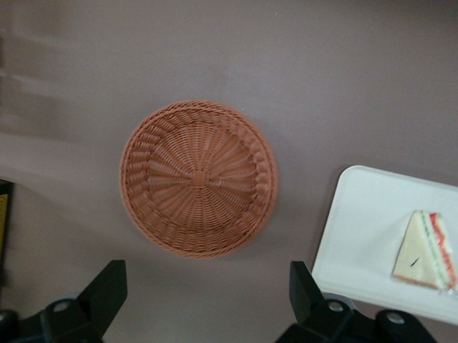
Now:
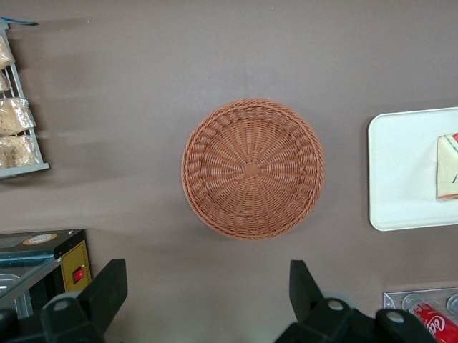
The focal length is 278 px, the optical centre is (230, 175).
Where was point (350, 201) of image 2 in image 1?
[296, 247]
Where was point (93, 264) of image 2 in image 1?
[11, 223]
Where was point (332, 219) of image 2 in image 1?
[271, 259]
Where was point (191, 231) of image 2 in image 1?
[120, 221]
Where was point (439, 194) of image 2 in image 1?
[395, 272]
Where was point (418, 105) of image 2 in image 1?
[403, 169]
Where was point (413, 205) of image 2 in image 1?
[364, 275]
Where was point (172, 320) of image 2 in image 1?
hidden
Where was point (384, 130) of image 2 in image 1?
[357, 184]
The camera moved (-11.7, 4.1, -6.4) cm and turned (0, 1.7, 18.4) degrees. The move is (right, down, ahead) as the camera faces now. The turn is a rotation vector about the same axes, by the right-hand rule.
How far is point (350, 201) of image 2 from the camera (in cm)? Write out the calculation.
Same point in image 1: (296, 247)
Lens distortion: small
Without the rotation = (296, 247) rotated by (0, -1.7, -18.4) degrees = (307, 223)
Parallax in x = 307 − 350 = -43 px
Pixels from centre = 307 − 230 = 77 px
Depth = (focal length × move right − pixels from centre × move ahead) ÷ parallax = (278 × (-11.7) − 77 × (-6.4)) ÷ (-43) = (-3252.6 − (-492.8)) ÷ (-43) = -2759.8 ÷ (-43) = 64.2 cm
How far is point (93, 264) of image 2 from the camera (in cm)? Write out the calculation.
Same point in image 1: (11, 223)
Lens distortion: small
Without the rotation = (11, 223) rotated by (0, -1.7, -18.4) degrees = (25, 294)
Parallax in x = 25 − 93 = -68 px
Pixels from centre = 25 − 230 = -205 px
Depth = (focal length × move right − pixels from centre × move ahead) ÷ parallax = (278 × (-11.7) − (-205) × (-6.4)) ÷ (-68) = (-3252.6 − 1312) ÷ (-68) = -4564.6 ÷ (-68) = 67.1 cm
